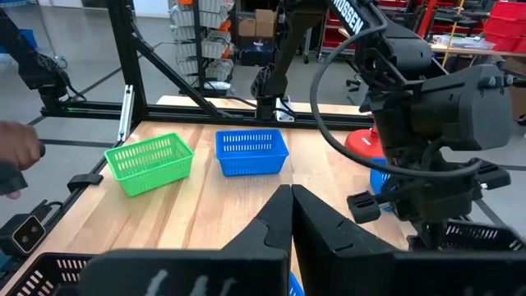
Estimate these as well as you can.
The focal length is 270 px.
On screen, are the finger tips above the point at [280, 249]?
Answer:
yes
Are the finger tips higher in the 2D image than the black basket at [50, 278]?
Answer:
yes
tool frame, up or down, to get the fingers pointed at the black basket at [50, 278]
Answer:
down
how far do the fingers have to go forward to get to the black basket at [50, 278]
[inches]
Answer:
6.7 in
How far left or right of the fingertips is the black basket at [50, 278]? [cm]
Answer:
29.5 cm to the left
